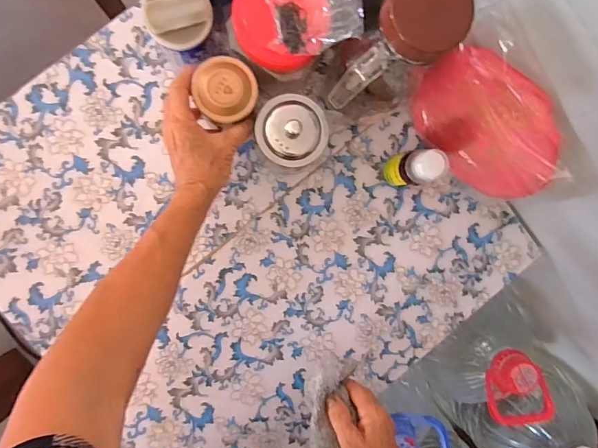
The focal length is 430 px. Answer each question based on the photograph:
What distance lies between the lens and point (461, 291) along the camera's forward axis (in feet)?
1.918

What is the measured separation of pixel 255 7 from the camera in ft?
1.325

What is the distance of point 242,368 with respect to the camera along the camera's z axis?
55.8 cm

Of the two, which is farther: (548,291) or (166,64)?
(548,291)

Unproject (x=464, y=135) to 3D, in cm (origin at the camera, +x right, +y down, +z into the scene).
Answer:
(19.1, -10.2, 48.6)

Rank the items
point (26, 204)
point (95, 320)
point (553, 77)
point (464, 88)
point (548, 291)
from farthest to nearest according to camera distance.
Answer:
point (548, 291) > point (26, 204) > point (464, 88) > point (553, 77) > point (95, 320)

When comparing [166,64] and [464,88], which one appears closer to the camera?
[464,88]

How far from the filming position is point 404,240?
1.880ft

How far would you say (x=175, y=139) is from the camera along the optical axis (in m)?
0.403

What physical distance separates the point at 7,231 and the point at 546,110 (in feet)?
1.985

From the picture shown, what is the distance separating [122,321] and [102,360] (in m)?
0.030

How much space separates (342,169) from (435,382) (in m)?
0.515

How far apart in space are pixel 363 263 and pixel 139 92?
1.178 feet

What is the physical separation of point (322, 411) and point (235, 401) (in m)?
0.161

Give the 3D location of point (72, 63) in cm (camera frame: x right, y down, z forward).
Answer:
(-27.4, -19.5, 52.1)

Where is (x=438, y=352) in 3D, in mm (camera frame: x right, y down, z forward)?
(274, 253, 831)

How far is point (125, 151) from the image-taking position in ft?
1.742

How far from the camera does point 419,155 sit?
46.3 cm

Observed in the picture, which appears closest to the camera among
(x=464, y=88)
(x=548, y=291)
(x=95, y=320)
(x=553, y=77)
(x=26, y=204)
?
(x=95, y=320)

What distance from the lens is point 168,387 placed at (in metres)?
0.548

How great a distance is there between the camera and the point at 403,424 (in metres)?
0.693

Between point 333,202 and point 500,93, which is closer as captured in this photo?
point 500,93

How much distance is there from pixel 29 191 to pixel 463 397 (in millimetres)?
794
